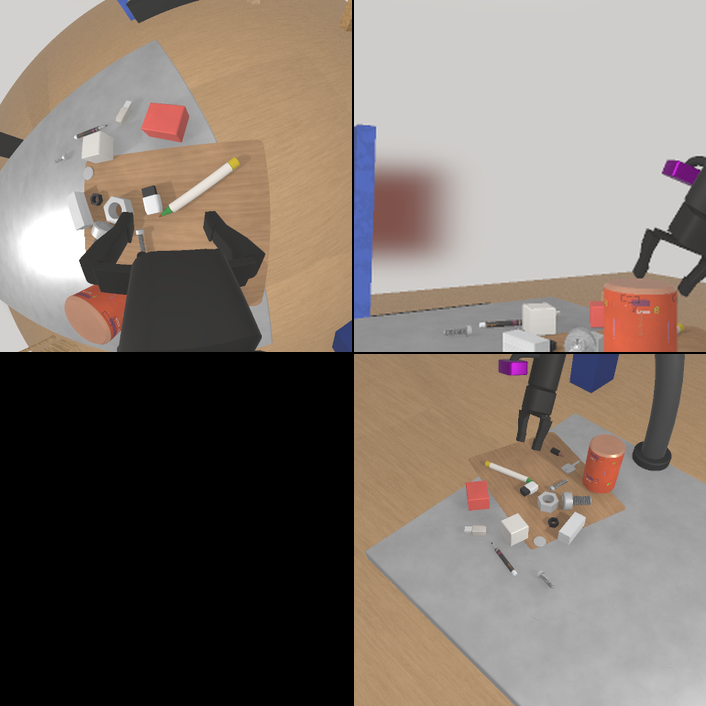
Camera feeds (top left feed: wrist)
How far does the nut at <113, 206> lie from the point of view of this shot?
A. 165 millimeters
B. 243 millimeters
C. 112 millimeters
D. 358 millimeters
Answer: B
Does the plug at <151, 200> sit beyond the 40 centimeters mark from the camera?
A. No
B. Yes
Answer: A
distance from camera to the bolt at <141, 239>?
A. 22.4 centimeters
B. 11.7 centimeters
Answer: A
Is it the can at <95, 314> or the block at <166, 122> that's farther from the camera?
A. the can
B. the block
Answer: B
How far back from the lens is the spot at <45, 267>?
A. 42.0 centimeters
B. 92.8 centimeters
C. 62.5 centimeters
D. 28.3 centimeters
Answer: D
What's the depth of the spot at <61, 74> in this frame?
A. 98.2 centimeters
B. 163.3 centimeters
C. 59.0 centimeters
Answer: B
